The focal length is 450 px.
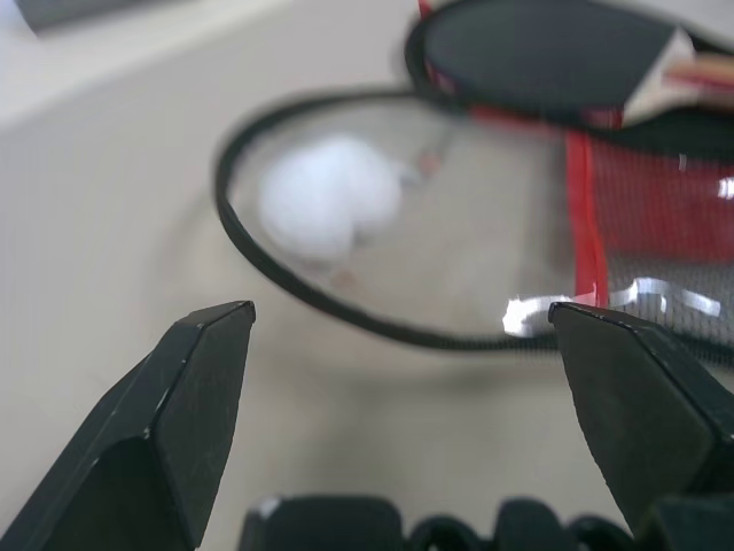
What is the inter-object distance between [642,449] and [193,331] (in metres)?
0.076

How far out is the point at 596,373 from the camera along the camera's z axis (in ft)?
0.278

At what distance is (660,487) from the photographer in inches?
2.62

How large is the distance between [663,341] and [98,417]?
8.8 centimetres

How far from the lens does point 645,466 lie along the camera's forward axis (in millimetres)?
70

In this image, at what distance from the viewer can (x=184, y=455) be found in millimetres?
65

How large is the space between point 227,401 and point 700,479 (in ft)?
0.248

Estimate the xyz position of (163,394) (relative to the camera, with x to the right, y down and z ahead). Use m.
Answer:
(-0.028, 0.017, 0.063)

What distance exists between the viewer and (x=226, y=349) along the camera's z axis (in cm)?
8.4

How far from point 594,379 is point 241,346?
0.231 ft

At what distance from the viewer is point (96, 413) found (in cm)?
6.1

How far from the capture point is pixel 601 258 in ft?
0.527

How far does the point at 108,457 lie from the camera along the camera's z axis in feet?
0.184

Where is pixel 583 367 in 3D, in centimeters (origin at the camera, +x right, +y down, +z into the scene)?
(4.4, 1.9, 9.0)

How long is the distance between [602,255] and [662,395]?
0.107 meters

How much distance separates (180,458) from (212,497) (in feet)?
0.049

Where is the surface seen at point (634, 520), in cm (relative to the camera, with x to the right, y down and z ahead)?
(4.4, 4.0, 7.1)

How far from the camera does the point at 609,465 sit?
7.9cm
